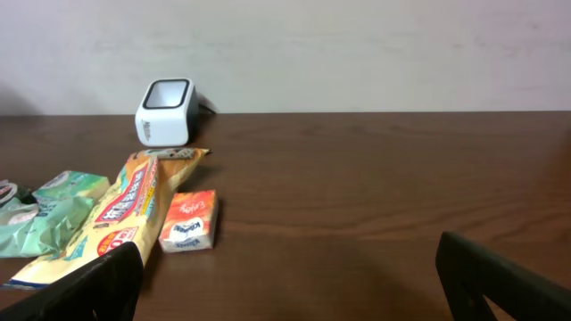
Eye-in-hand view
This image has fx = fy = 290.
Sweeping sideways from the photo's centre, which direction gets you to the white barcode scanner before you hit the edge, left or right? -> left
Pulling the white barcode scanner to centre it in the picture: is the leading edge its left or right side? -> right
